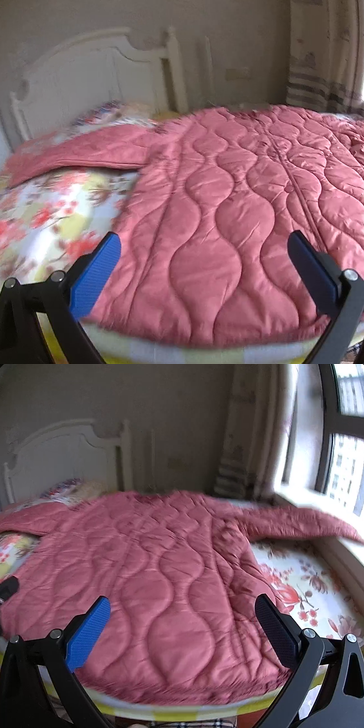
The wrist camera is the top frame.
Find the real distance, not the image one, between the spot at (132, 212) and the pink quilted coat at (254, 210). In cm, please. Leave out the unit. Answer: 16.6
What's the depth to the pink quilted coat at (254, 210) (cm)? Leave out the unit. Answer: 24.3
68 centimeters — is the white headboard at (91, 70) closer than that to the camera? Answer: no
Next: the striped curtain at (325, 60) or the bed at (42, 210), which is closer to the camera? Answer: bed
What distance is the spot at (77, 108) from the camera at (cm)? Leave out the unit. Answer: 124.3
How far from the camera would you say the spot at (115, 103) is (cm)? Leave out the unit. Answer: 105.2
